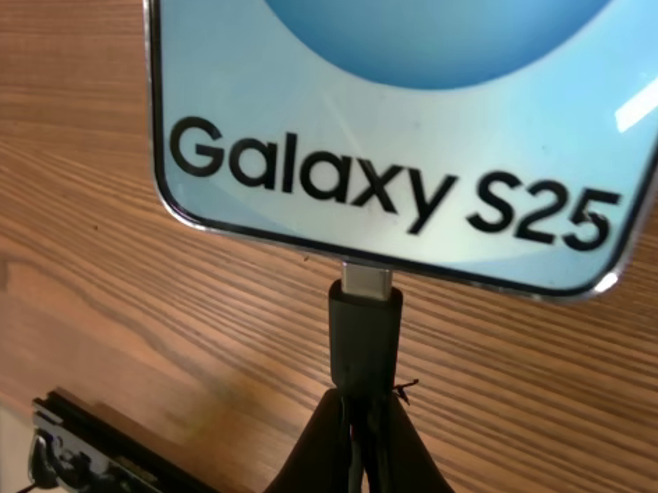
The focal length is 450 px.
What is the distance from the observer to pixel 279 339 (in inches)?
11.83

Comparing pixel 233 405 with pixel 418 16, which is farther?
pixel 233 405

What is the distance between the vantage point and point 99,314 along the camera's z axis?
39.5cm

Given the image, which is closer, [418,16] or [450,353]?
[418,16]

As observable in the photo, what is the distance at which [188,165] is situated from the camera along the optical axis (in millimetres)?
69

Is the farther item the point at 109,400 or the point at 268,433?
the point at 109,400

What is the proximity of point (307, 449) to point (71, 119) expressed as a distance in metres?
0.378

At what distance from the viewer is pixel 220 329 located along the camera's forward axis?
12.83 inches

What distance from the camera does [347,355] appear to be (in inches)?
3.38

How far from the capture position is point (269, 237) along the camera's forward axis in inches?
2.77

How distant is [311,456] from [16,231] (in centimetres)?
46.9

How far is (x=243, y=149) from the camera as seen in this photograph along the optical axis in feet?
0.217

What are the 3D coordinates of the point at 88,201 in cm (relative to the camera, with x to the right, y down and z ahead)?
(-19.1, -3.6, 37.2)

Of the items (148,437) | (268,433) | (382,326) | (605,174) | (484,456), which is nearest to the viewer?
(605,174)

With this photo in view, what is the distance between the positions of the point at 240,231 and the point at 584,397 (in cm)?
20.9

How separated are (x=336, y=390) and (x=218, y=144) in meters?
0.051

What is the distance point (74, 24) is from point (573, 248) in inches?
15.45

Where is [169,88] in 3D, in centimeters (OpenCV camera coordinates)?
(-2.3, -2.3, 6.6)

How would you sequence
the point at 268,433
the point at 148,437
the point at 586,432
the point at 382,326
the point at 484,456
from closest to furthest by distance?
the point at 382,326 < the point at 586,432 < the point at 484,456 < the point at 268,433 < the point at 148,437

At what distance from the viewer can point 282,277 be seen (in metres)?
0.289

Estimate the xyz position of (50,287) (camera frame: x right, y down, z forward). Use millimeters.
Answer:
(-250, 37, 425)

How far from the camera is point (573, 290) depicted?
0.198ft

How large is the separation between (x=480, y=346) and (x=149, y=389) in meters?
0.279
